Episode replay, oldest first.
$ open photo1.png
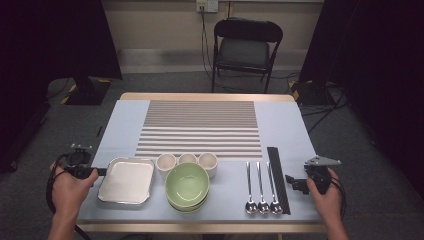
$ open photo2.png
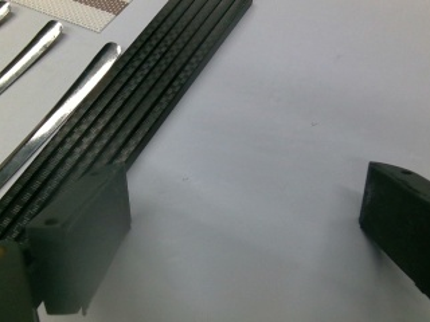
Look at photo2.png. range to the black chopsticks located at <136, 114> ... 11.8 cm
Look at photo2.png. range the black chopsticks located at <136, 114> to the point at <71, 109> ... 3.0 cm
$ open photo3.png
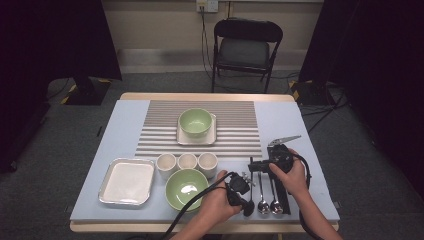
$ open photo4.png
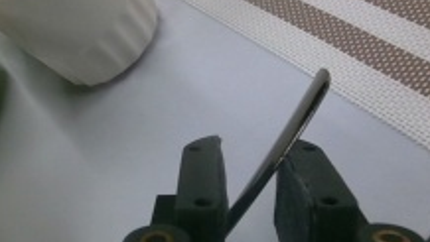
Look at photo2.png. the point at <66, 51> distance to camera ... 14.2 cm
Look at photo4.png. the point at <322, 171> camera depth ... 8.6 cm
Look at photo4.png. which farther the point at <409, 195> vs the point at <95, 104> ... the point at <95, 104>
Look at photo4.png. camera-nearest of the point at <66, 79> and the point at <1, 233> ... the point at <1, 233>
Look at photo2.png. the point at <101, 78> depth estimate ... 12.6 cm
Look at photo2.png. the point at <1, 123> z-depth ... 12.3 cm
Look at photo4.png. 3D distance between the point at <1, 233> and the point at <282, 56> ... 14.9 cm
